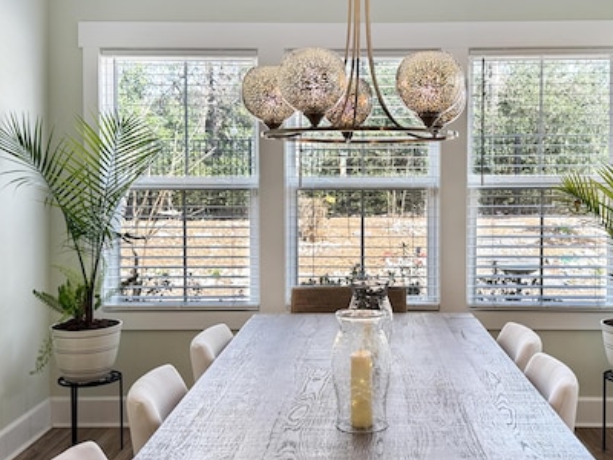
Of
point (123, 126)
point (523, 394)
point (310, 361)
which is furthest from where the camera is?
point (123, 126)

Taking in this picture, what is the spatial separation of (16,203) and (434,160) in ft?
7.54

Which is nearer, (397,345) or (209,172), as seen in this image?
(397,345)

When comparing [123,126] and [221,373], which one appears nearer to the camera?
[221,373]

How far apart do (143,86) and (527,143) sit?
7.35ft

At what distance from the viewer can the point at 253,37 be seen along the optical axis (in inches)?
171

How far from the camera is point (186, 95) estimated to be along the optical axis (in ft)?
14.6

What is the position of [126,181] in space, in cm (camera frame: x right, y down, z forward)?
(-99, -26, 425)

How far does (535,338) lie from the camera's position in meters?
2.84

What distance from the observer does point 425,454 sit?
1.67m

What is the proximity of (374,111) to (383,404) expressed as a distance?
2746 millimetres

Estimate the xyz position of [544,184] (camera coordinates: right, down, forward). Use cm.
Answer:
(137, -26, 429)

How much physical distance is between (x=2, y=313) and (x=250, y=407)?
229cm

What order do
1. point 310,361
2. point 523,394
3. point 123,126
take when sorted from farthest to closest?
1. point 123,126
2. point 310,361
3. point 523,394

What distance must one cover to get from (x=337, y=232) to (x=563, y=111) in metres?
1.47

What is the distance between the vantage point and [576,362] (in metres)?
4.30

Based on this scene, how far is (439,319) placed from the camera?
3468 millimetres

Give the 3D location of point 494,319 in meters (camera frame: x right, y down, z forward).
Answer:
(1.09, 0.52, 4.32)

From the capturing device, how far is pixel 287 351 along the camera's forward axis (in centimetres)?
281

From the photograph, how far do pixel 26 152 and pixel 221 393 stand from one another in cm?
234

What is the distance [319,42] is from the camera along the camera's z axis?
4348mm

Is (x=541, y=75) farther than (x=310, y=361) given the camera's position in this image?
Yes

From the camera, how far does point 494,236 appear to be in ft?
14.2
